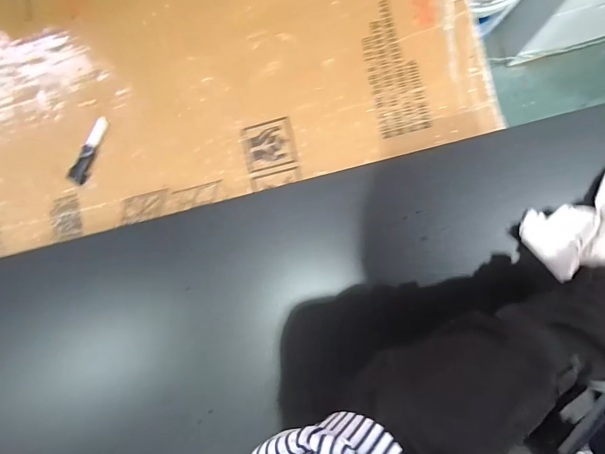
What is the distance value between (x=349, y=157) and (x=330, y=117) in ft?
0.18

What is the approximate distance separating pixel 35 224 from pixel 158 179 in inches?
7.42

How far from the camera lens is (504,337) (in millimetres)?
250

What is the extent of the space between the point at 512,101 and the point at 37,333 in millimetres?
1479

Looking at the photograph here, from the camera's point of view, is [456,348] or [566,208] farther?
[566,208]

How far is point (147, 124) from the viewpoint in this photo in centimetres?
45.2

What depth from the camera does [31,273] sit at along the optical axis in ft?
2.20

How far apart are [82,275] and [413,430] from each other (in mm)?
870

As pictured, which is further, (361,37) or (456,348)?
(361,37)

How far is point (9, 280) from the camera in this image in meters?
0.62

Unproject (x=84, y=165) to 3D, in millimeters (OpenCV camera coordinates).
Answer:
(-305, -86, 456)

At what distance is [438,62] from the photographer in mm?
391

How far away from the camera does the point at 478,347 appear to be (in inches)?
9.69

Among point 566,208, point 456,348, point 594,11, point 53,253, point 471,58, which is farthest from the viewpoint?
point 594,11

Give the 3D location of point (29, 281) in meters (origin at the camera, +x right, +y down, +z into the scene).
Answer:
(-0.558, 0.112, 0.666)

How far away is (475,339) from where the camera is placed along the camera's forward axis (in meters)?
0.25

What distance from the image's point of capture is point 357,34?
408mm

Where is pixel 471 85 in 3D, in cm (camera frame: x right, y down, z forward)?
(19.9, -16.6, 38.4)

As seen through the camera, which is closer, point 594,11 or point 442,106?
point 442,106

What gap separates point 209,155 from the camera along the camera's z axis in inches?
17.32

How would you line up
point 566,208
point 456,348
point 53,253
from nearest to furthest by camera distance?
point 456,348 < point 566,208 < point 53,253

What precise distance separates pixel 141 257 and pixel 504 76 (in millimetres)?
1270

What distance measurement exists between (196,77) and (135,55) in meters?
0.09
